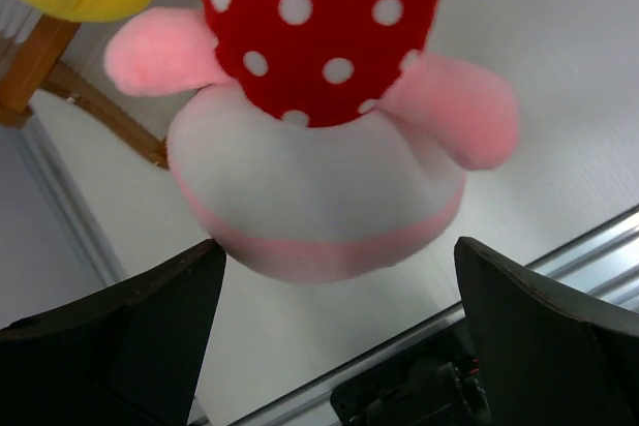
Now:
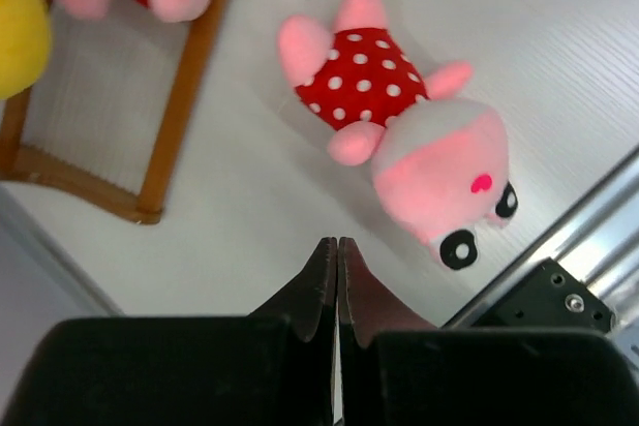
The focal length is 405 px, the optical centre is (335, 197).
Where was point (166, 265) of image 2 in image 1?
[166, 211]
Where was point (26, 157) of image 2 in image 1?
[63, 74]
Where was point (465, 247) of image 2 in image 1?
moved
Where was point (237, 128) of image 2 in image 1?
hidden
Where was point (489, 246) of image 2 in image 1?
hidden
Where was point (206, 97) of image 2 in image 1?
hidden
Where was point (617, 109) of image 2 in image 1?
[598, 184]
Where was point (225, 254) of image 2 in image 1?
hidden
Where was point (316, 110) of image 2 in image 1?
moved
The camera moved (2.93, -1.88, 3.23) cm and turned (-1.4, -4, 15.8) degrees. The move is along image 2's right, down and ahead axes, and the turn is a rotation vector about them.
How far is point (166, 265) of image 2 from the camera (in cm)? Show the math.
Match in image 1: (166, 211)
Lens distortion: small
Without the rotation = (166, 211) rotated by (1.4, 4, -15.8) degrees = (207, 241)
Disparity in x = 207 − 166 = 41 px
Pixels from centre = 207 − 335 = -128 px
Depth = (focal length × move right − pixels from centre × move ahead) / disparity = (405 × 2.93 − (-128) × 3.23) / 41 = (1186.65 − (-413.44)) / 41 = 1600.09 / 41 = 39.0 cm
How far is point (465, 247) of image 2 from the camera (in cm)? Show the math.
Match in image 1: it moved, so can't triangulate
Depth ≈ 26.6 cm
